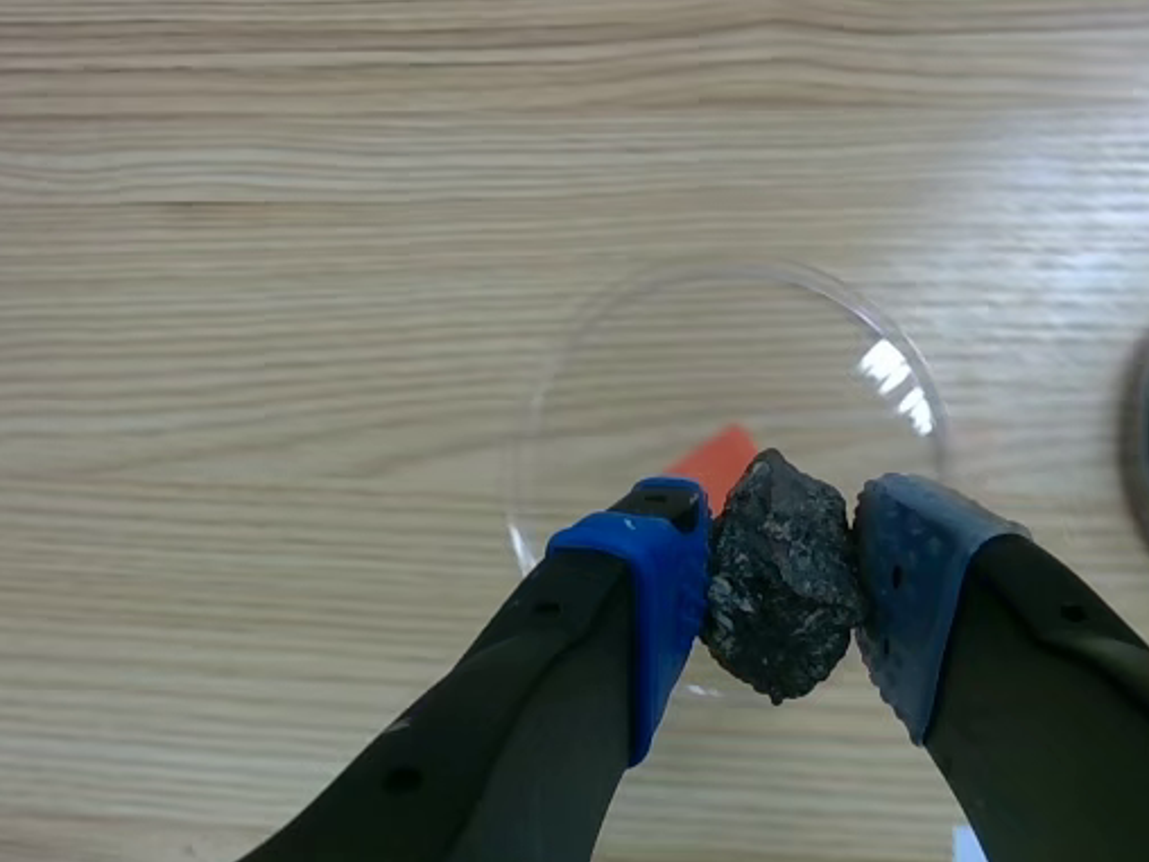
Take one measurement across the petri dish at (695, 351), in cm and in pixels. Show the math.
Actual size ~ 8.8 cm
Edges: (514, 435), (919, 353)
Size in pixels = sqrt((919 - 514)**2 + (435 - 353)**2) = 413 px
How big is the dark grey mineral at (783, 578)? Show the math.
Actual size ~ 3.4 cm
Edges: (726, 668), (838, 493)
Size in pixels = sqrt((838 - 726)**2 + (668 - 493)**2) = 208 px
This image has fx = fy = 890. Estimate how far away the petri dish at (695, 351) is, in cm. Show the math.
Depth = focal length * actual size / size in pixels = 890 * 8.8 / 413 = 19.0 cm
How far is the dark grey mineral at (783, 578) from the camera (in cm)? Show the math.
Depth = focal length * actual size / size in pixels = 890 * 3.4 / 208 = 14.5 cm
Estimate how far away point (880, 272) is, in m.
0.189
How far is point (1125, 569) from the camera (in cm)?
17.8
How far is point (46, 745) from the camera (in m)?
0.195
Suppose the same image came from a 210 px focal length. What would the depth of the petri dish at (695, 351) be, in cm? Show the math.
Depth = focal length * actual size / size in pixels = 210 * 8.8 / 413 = 4.5 cm
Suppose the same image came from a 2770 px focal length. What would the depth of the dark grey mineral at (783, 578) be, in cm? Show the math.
Depth = focal length * actual size / size in pixels = 2770 * 3.4 / 208 = 45.3 cm
